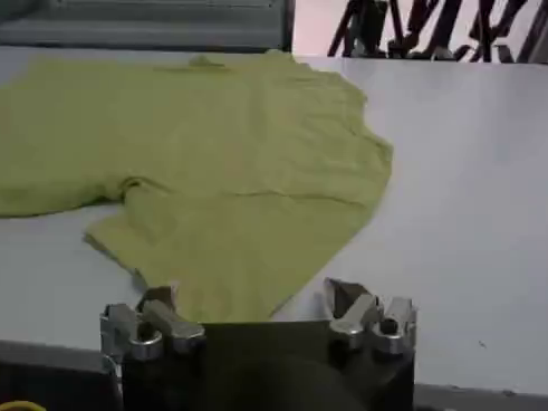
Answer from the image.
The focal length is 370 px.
Measured in 3D, the distance from the point at [121, 233] to the point at [371, 140] is 27.0 centimeters.
The point at [371, 140] appears at a camera distance of 40.1 centimeters.
The point at [275, 288] sits 23.4 centimeters from the camera.
From the camera's viewpoint, the closer of the point at [308, 121] and the point at [546, 53] is the point at [308, 121].
